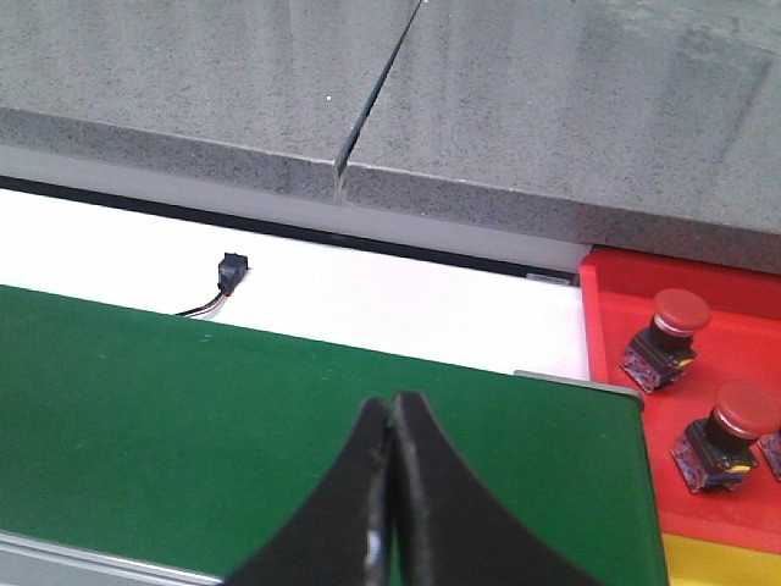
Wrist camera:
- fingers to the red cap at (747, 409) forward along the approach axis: 208 millimetres
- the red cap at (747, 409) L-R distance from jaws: right 205 millimetres
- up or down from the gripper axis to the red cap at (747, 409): down
